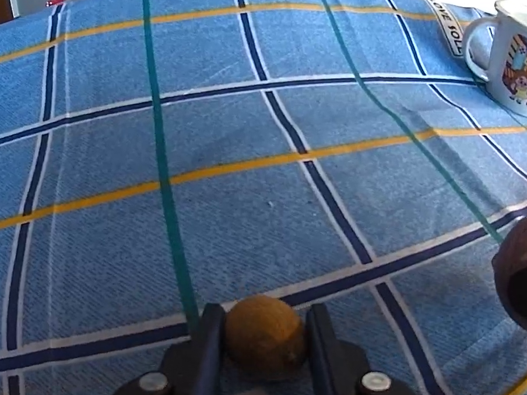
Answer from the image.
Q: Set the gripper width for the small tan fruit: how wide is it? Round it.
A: 1 inch
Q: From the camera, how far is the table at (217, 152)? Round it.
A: 8 inches
